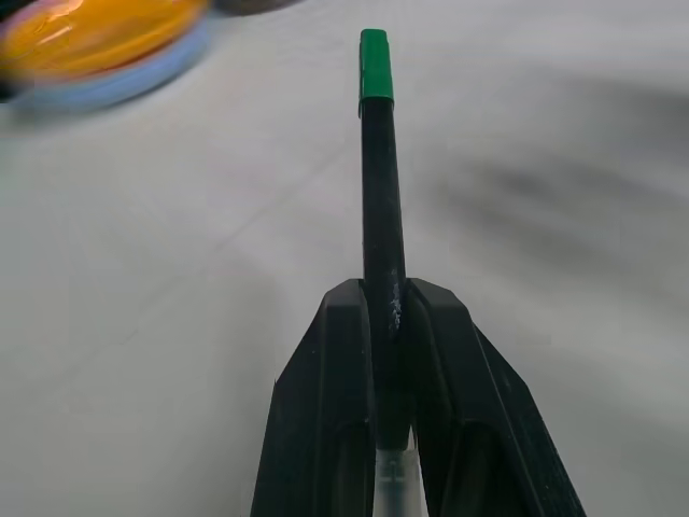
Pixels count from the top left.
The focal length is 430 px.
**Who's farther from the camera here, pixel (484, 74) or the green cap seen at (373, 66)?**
Pixel (484, 74)

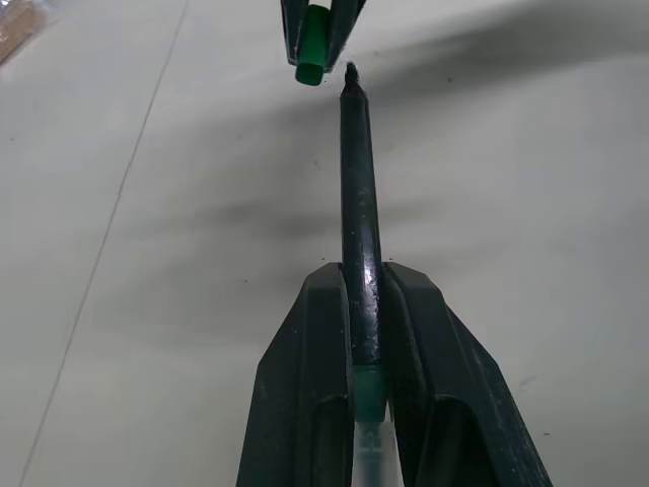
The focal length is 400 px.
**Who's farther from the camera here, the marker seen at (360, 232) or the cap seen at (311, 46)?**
The cap

